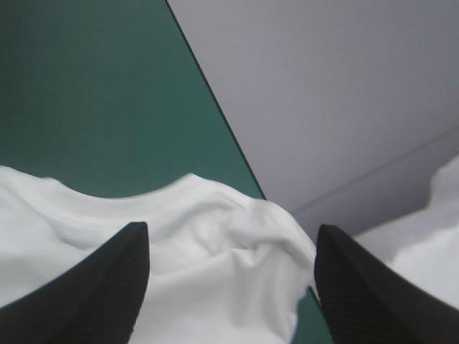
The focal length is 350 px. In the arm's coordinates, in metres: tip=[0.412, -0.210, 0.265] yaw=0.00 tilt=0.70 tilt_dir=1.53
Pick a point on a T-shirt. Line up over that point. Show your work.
T-shirt: pixel (216, 287)
Spot straight below the gripper: (219, 266)
Error right in the image ≈ -0.003 m
Error up in the image ≈ -0.017 m
Image right, in the arm's axes = (cos(yaw), sin(yaw)) = (cos(0.00), sin(0.00)) = (1.000, 0.000)
Image up, in the arm's axes = (-sin(yaw), cos(yaw)) = (0.000, 1.000)
Move = error right × image right + error up × image up = -0.003 × (1.000, 0.000) + (-0.017) × (0.000, 1.000) = (-0.003, -0.017) m
Target = tip + move = (0.412, -0.210) + (-0.003, -0.017) = (0.409, -0.227) m
Length of the move = √((-0.003)² + (-0.017)²) = 0.017 m
Lined up before moving (within 0.02 m)? 0.017 < 0.02, so yes
